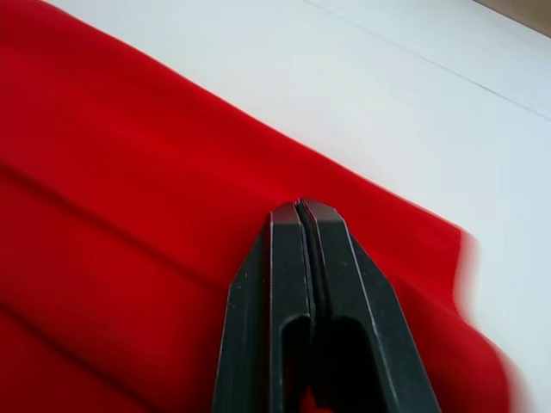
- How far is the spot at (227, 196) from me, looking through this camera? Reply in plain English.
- The distance from the camera to the spot at (227, 196) is 4.0 in.
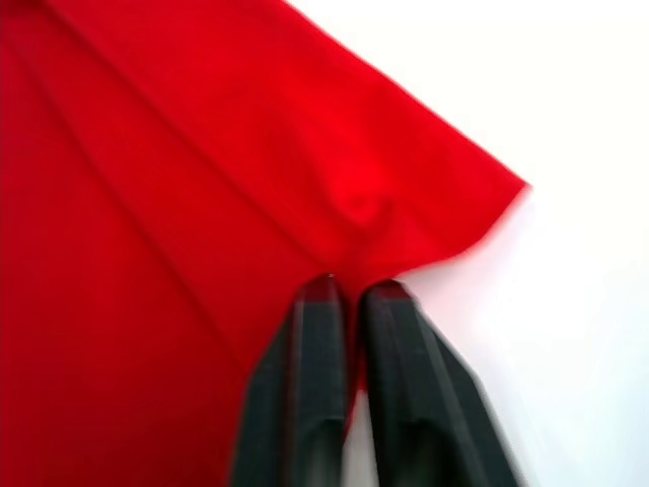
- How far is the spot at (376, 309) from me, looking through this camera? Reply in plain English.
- The distance from the camera to the spot at (376, 309) is 2.9 in.
